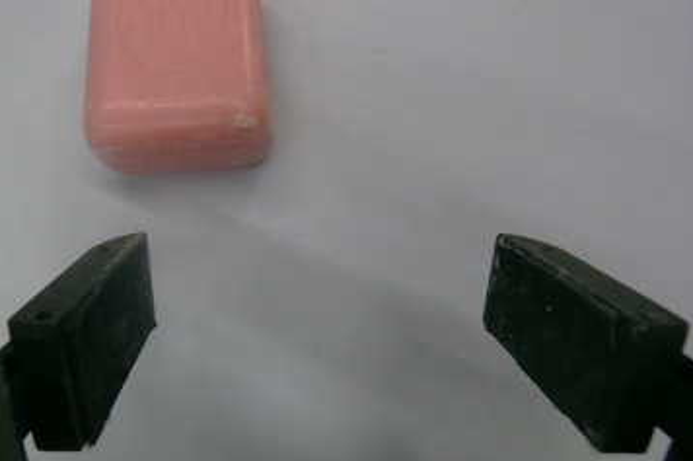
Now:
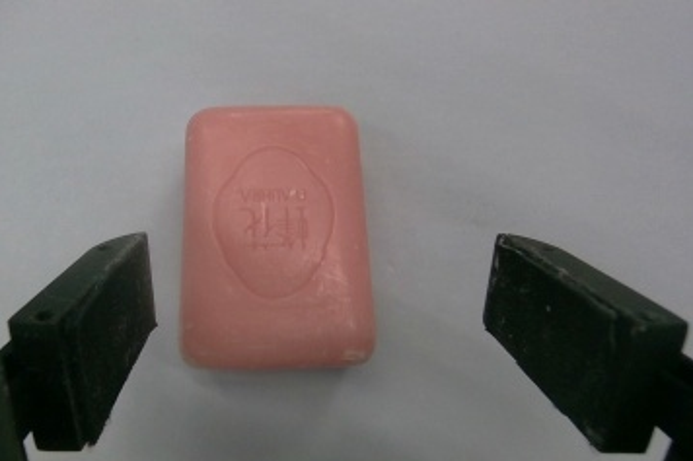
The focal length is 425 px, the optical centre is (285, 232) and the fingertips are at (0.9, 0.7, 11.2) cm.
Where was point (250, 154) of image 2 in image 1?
out of view
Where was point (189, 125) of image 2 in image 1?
out of view
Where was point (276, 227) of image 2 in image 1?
[172, 21]
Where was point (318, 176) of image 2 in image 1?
out of view
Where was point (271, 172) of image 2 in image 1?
out of view
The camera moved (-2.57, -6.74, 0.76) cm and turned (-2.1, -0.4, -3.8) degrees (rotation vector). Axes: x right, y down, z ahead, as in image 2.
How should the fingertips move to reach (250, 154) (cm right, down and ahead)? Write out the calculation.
Same point in image 1: out of view, so can't triangulate
Depth by eye ≈ 12.0 cm
Right of the camera = (x − centre x) × depth / focal length = (250 − 285) × 12.0 / 425 = -1.0 cm
Down from the camera = (y − centre y) × depth / focal length = (154 − 232) × 12.0 / 425 = -2.2 cm
Offset = (right, down, depth) − fingertips = (-1.0, -2.2, 12.0) − (0.9, 0.7, 11.2) = (-1.9, -2.9, 0.8) cm
Is that point where the fingertips would close? no
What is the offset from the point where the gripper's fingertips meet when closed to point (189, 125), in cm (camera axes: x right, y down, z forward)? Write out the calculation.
Same point in image 1: out of view, so can't triangulate
Depth by eye ≈ 12.5 cm
Right of the camera = (x − centre x) × depth / focal length = (189 − 285) × 12.5 / 425 = -2.8 cm
Down from the camera = (y − centre y) × depth / focal length = (125 − 232) × 12.5 / 425 = -3.1 cm
Offset = (right, down, depth) − fingertips = (-2.8, -3.1, 12.5) − (0.9, 0.7, 11.2) = (-3.7, -3.8, 1.3) cm
Is that point where the fingertips would close? no
